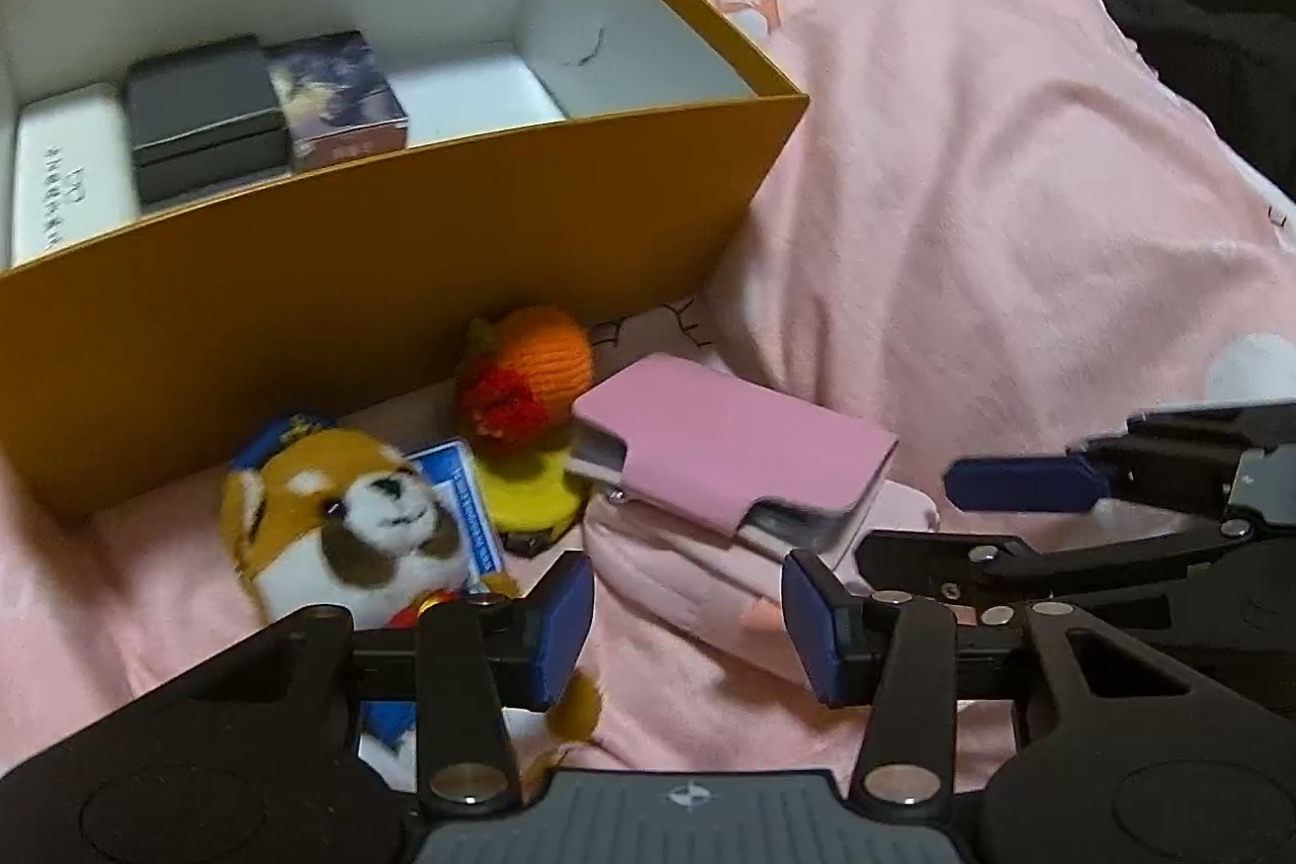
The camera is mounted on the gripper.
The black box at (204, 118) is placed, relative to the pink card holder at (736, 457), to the left in this shot.
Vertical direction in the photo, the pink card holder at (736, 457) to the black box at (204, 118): up.
